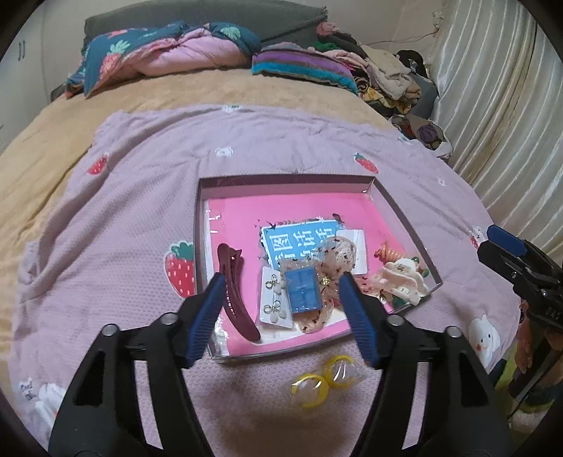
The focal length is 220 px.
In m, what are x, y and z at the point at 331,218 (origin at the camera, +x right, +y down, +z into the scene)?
(0.075, -0.008, 0.319)

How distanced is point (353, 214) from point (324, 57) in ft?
3.603

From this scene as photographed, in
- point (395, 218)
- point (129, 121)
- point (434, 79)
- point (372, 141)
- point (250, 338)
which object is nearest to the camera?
point (250, 338)

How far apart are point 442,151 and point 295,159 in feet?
4.820

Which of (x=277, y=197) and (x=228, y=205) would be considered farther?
(x=277, y=197)

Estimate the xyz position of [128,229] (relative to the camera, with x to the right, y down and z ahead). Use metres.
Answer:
(-0.196, 0.007, 0.229)

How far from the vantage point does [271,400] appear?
0.502 ft

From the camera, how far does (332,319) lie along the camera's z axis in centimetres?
21.9

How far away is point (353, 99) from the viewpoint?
2.915 feet

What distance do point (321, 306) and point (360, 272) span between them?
6.7 centimetres

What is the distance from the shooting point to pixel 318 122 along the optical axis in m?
0.547

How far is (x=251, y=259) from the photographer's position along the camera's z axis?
251 millimetres

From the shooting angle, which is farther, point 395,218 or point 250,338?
point 395,218

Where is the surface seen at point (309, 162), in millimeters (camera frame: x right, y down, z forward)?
(54, -119, 403)

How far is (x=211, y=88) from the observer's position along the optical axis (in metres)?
0.653

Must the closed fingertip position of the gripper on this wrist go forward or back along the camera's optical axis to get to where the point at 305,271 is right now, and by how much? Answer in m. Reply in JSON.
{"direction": "forward", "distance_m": 0.070}

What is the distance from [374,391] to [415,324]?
108mm

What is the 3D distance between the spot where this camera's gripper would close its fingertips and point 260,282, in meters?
0.110

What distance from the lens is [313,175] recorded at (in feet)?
1.080

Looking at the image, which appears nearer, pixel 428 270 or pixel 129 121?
pixel 428 270

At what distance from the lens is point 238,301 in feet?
0.651

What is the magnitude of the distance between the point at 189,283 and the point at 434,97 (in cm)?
215.3

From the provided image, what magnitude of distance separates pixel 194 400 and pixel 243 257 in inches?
6.74

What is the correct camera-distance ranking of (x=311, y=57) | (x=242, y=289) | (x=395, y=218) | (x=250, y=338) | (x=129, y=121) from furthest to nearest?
(x=311, y=57), (x=129, y=121), (x=395, y=218), (x=242, y=289), (x=250, y=338)

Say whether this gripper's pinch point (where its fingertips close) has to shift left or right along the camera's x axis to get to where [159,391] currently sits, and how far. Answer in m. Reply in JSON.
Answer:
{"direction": "left", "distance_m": 0.033}

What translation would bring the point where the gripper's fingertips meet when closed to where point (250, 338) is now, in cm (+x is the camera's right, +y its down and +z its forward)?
(-2.9, 7.4, 5.4)

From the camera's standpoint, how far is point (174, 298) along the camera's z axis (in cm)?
20.2
